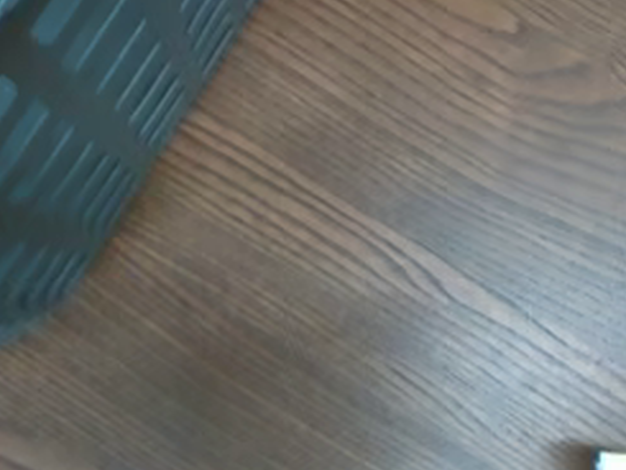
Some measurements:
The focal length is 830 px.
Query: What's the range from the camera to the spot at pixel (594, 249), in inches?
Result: 15.3
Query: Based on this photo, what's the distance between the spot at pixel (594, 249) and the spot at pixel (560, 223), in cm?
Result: 2.0
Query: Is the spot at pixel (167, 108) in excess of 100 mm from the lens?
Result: yes
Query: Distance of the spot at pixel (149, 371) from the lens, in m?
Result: 0.392
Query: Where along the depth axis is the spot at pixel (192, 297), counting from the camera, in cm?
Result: 39.4
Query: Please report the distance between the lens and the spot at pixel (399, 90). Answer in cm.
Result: 40.0
